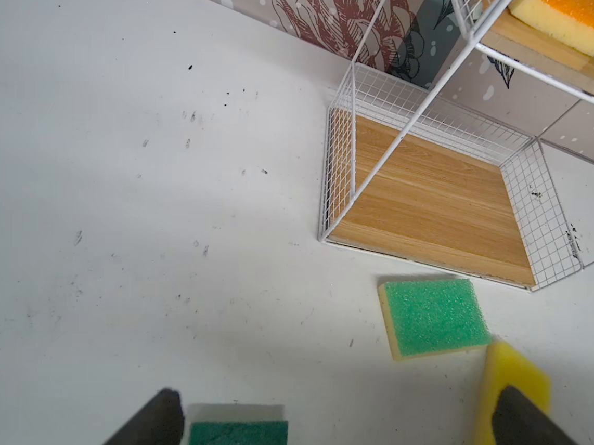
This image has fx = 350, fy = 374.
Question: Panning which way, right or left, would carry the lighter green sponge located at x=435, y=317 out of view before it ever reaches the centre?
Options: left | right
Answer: left

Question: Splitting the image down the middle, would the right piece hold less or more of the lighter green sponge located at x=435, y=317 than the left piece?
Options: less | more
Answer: more

